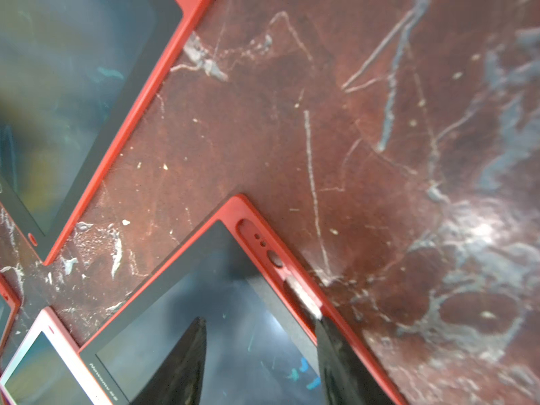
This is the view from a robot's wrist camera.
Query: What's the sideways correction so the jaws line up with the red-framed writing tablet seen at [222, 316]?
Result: 20 mm left
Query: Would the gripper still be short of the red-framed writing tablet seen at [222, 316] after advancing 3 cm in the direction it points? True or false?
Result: false
